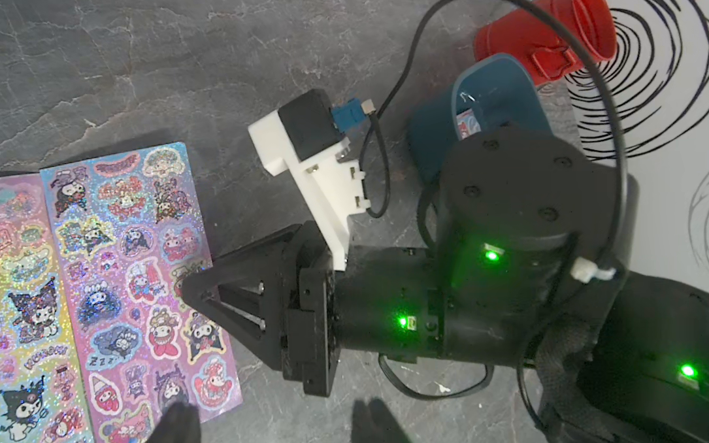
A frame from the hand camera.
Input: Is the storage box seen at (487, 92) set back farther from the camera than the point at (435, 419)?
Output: yep
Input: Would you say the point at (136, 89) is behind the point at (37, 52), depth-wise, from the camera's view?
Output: yep
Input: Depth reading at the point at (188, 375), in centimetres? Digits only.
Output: 28.4
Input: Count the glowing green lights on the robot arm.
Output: There are three glowing green lights.
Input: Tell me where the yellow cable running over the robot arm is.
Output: The cable running over the arm is black, not yellow, and it loops across the top and down the right side.
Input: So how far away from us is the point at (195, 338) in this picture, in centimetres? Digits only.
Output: 28.8
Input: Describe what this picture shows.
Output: A black robot arm with a pointed gripper reaches over a grey marbled surface toward colourful sheets of cartoon stickers, with a blue container and a red container behind it.
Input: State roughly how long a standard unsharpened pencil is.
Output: About 19 centimetres
